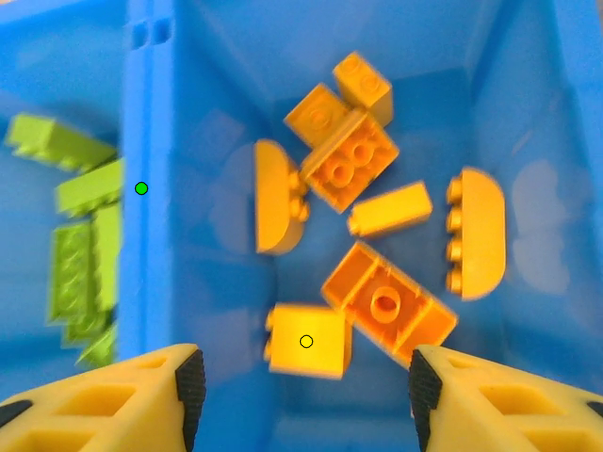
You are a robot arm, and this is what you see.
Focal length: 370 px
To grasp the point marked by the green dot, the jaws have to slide left.
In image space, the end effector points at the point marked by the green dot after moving up.
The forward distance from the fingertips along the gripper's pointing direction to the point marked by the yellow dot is 7 cm.
